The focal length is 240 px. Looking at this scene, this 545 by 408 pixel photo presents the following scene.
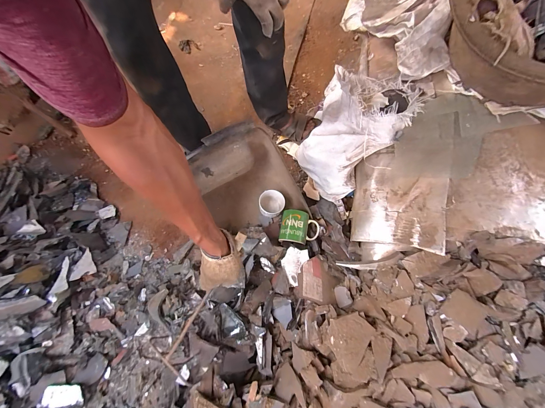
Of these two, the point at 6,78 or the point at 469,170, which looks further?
the point at 6,78

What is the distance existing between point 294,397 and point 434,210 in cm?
54.7

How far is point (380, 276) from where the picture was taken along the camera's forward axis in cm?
62.1

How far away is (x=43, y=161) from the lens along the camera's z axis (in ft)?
2.81

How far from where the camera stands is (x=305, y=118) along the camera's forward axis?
2.839 feet

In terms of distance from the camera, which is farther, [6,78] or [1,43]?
[6,78]

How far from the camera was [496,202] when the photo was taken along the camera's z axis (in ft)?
2.06

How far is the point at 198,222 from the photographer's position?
40.1cm

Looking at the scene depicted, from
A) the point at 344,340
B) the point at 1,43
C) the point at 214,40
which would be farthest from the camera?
the point at 214,40

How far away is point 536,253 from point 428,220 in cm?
26.1

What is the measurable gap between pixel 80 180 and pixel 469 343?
3.911 feet

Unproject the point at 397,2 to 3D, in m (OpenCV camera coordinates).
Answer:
(0.402, -0.649, 0.781)

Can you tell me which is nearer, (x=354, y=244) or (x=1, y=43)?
(x=1, y=43)

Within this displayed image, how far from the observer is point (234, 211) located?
0.82 metres

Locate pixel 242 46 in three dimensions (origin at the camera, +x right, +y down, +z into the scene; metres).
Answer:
(-0.077, -0.409, 0.629)

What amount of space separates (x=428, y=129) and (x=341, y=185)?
11.29 inches

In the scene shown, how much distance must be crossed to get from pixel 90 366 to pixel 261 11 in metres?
0.93

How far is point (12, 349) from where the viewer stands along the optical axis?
59.3cm

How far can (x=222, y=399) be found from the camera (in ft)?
1.64

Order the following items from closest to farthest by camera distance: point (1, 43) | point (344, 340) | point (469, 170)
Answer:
1. point (1, 43)
2. point (344, 340)
3. point (469, 170)

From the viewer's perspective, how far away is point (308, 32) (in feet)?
3.58

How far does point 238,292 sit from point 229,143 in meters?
0.41

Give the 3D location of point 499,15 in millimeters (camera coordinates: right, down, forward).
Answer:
(516, -428, 551)
